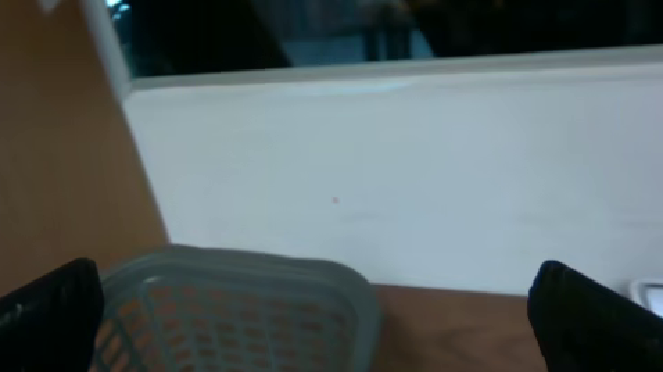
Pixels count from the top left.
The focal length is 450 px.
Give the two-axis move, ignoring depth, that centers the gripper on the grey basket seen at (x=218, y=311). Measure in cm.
Slide 10.2 cm left and 32.5 cm down.
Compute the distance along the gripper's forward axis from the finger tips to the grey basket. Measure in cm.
About 28.0 cm, forward only.
